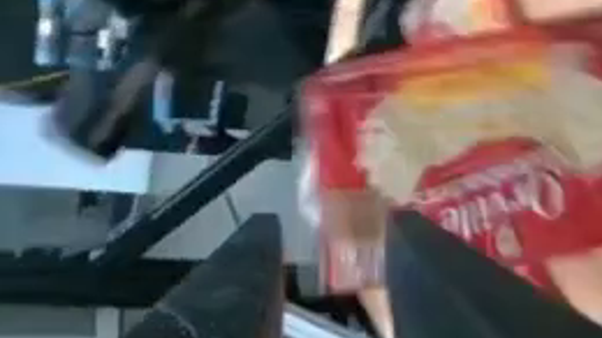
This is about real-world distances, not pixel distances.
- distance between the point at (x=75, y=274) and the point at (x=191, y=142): 2144 mm
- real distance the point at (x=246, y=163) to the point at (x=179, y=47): 279 mm
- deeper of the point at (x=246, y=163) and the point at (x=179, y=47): the point at (x=246, y=163)
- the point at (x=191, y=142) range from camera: 2727 mm
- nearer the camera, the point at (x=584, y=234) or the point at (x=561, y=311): the point at (x=561, y=311)
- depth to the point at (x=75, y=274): 602 mm
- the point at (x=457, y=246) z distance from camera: 94 mm
